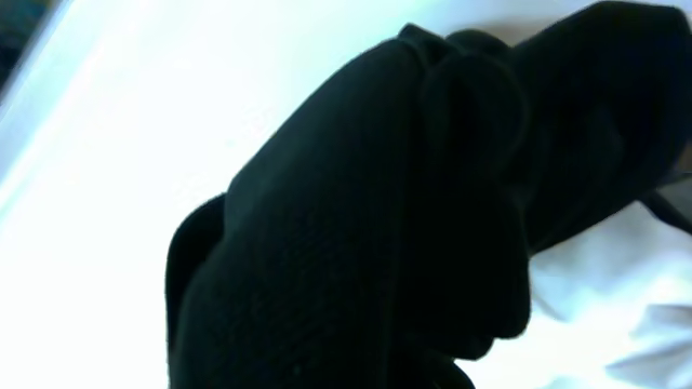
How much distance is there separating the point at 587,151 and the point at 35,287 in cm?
35.9

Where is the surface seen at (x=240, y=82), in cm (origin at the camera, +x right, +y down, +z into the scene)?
(-5.2, -5.6, 17.9)

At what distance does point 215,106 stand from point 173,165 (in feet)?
0.163

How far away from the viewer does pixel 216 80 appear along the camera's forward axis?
0.175 meters

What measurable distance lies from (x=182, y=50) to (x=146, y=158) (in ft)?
0.230

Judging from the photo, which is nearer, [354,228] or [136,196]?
[354,228]

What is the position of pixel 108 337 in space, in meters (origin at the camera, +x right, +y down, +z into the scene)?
(-0.228, 0.141, 0.339)

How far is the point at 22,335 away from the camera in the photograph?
303 mm

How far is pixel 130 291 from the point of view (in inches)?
11.47

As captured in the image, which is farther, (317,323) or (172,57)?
(172,57)

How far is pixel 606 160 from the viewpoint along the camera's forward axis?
131 millimetres

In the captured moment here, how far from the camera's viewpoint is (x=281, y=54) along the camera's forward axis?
0.568ft

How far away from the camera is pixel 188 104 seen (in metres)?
0.181

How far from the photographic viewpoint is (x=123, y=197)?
0.216 metres

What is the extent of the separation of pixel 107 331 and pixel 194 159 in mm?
237

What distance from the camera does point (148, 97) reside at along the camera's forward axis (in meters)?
0.175

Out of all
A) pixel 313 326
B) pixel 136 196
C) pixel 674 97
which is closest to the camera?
pixel 313 326

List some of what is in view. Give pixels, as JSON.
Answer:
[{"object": "black T-shirt", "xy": [411, 217]}]
